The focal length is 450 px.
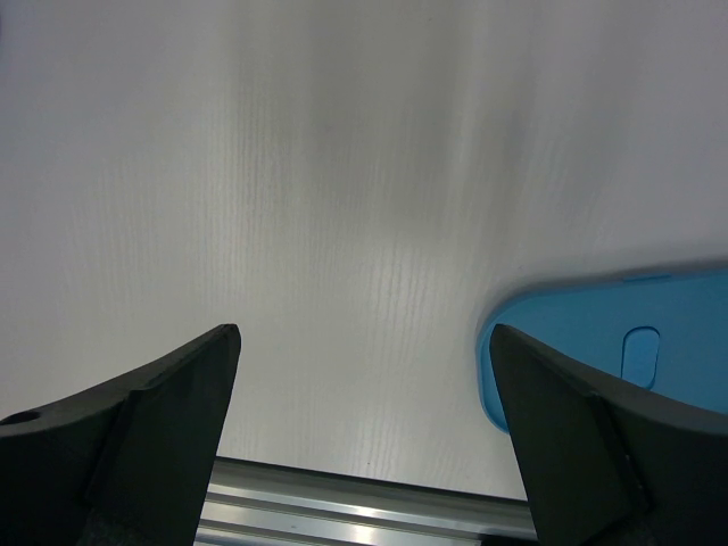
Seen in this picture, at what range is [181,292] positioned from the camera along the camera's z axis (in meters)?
0.270

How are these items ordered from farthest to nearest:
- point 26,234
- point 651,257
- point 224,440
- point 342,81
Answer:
point 224,440 → point 26,234 → point 651,257 → point 342,81

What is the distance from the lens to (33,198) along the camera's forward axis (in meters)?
0.254

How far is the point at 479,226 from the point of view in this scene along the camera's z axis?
24.1cm

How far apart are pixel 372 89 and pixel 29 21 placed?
0.174m

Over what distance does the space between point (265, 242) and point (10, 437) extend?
0.201m

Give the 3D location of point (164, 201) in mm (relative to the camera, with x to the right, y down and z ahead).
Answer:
(-115, -43, 249)

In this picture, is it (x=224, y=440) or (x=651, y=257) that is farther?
(x=224, y=440)

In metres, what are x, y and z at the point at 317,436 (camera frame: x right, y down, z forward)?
(-0.034, 0.108, 0.303)

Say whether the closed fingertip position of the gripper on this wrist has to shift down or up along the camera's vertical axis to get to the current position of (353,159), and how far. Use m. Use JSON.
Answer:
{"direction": "up", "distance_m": 0.081}

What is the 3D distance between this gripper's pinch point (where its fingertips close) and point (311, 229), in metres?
0.114

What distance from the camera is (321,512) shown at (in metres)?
0.329

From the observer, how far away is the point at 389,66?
0.705 feet

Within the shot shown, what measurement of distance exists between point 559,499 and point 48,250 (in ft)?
0.974

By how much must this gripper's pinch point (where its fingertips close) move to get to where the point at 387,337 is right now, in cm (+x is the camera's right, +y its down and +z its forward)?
(1.3, 1.7, 12.1)

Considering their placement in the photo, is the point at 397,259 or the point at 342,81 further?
the point at 397,259

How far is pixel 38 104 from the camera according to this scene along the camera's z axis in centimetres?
23.4

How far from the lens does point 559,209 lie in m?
0.234

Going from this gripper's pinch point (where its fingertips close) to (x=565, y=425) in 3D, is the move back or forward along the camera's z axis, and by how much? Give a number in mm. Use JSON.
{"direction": "back", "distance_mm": 55}

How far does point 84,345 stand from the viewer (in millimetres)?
289

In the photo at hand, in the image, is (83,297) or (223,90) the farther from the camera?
(83,297)

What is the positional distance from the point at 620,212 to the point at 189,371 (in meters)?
0.223

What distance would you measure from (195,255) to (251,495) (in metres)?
0.187

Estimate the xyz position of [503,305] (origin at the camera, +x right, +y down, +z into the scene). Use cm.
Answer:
(7.7, 1.6, 25.5)

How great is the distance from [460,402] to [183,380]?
0.698 ft

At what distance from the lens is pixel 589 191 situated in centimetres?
23.0

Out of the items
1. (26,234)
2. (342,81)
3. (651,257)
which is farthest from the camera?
(26,234)
